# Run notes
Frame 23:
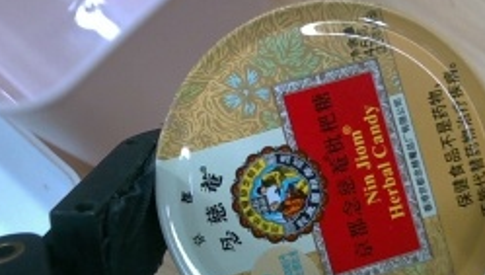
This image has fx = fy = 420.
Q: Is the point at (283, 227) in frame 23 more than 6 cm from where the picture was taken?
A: Yes.
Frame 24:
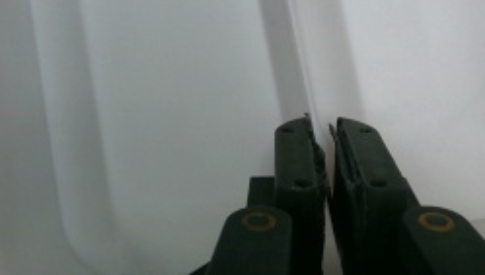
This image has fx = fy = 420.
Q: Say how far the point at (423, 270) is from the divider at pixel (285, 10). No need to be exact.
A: 11 cm.
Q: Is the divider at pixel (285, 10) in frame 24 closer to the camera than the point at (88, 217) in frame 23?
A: No.
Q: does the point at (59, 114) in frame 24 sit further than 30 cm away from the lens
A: No.
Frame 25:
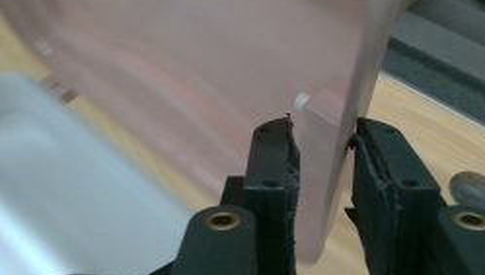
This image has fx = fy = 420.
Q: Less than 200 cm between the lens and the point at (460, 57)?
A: Yes.
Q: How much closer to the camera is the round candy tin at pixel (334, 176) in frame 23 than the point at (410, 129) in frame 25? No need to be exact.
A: 33 cm.
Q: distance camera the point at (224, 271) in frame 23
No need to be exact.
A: 8 cm.
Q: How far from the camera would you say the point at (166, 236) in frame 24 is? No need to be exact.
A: 16 cm.
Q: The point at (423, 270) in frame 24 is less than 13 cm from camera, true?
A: Yes.
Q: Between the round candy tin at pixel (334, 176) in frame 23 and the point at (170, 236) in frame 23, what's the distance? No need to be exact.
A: 3 cm.
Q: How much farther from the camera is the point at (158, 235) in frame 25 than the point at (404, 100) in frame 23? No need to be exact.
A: 25 cm.
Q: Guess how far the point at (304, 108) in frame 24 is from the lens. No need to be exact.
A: 14 cm.
